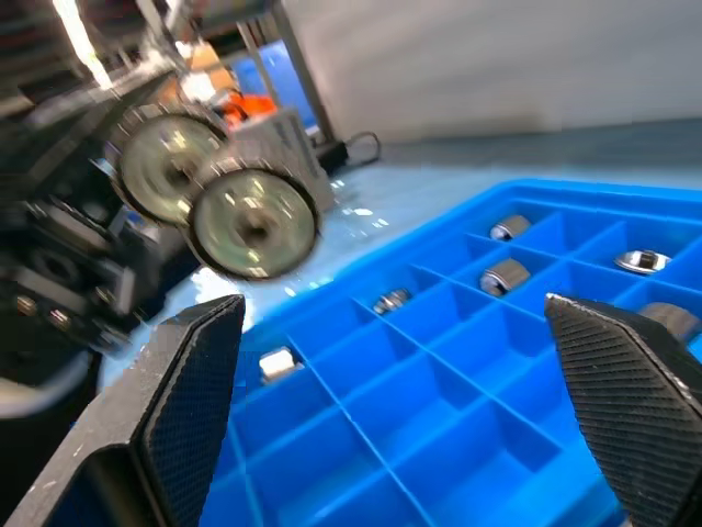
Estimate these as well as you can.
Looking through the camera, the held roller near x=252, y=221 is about 117 mm away.
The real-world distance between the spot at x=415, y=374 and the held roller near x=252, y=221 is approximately 152 mm.
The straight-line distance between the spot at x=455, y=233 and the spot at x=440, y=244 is 17 mm.
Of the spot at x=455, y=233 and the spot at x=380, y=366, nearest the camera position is the spot at x=380, y=366.
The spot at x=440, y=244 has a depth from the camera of 354 mm.
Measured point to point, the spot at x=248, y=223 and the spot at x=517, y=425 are 142 mm apart.
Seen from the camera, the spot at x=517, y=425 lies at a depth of 182 mm.
